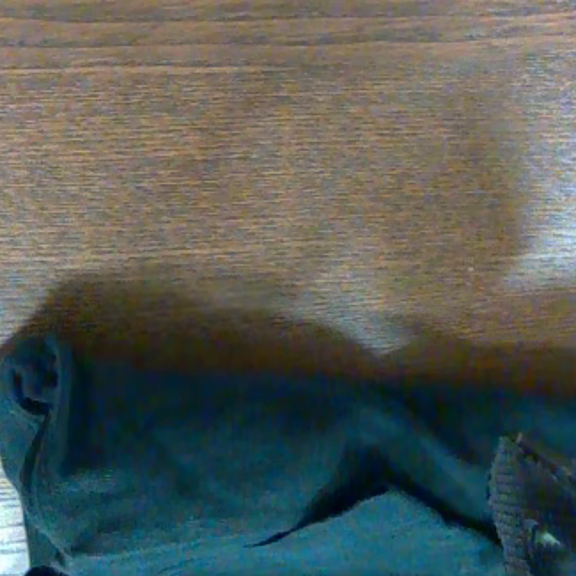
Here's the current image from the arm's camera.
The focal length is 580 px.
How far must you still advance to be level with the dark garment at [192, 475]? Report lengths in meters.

0.059 m

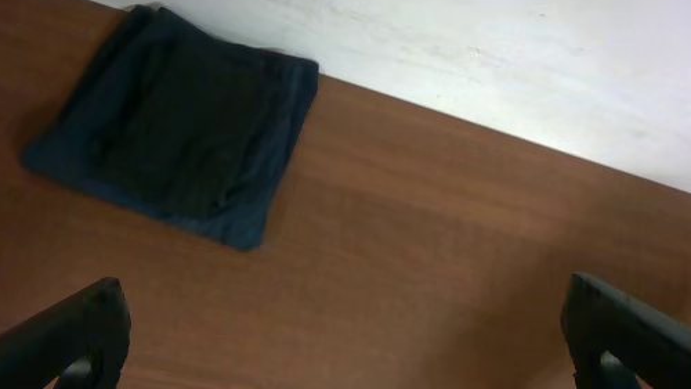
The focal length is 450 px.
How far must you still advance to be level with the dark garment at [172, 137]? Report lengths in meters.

0.370 m

